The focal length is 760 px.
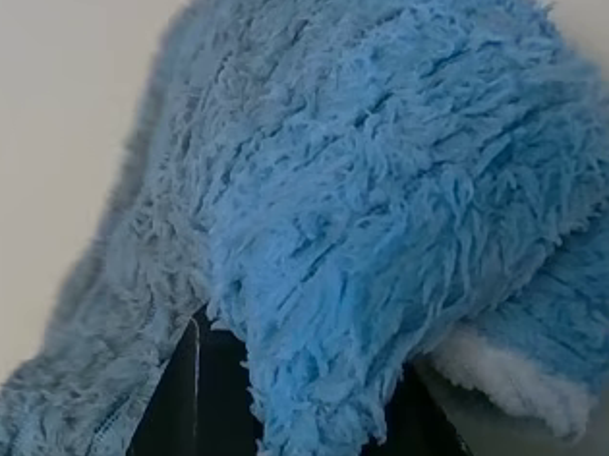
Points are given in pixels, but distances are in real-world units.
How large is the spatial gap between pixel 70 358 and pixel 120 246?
2.1cm

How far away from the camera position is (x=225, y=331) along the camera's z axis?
9.8 centimetres

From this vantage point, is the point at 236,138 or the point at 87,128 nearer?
the point at 236,138

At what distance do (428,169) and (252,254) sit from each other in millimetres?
23

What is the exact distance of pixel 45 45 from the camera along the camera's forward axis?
0.614ft

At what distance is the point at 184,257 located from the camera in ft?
0.38

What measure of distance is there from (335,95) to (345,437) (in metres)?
0.04

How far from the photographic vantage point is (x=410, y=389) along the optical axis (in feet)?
0.32

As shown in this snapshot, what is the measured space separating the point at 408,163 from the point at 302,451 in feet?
0.12

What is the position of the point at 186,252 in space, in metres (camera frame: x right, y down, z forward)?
(-0.018, 0.004, 0.116)

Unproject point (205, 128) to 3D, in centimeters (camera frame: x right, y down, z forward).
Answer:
(-1.5, -1.5, 11.3)

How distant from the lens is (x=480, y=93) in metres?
0.10

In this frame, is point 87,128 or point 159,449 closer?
point 159,449

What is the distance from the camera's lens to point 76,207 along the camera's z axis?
0.572 feet

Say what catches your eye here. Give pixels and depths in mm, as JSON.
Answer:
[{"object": "fuzzy cloth", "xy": [387, 228], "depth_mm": 88}]

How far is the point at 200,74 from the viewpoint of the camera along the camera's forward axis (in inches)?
4.69

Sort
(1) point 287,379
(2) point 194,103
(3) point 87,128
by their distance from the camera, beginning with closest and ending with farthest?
(1) point 287,379 < (2) point 194,103 < (3) point 87,128

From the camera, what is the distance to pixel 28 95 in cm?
18.5
